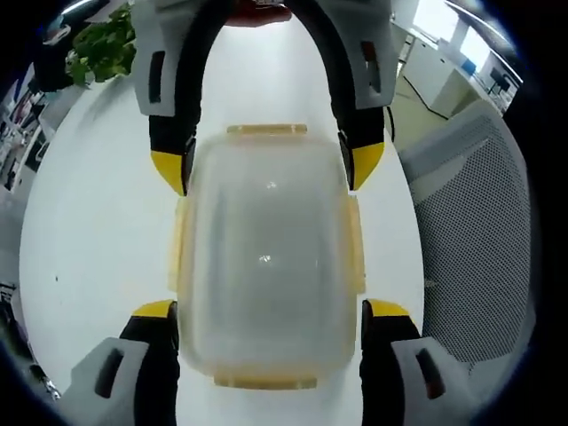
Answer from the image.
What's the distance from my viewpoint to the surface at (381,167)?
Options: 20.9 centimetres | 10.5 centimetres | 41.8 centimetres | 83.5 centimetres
20.9 centimetres
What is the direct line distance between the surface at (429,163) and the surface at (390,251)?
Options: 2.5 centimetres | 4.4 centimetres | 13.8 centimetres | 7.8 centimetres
13.8 centimetres
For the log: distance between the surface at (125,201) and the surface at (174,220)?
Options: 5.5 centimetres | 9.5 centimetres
9.5 centimetres
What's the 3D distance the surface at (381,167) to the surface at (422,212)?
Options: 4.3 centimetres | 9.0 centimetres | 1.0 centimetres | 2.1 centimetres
9.0 centimetres
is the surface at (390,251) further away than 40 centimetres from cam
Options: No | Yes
No
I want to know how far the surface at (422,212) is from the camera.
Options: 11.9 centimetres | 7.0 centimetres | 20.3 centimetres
20.3 centimetres
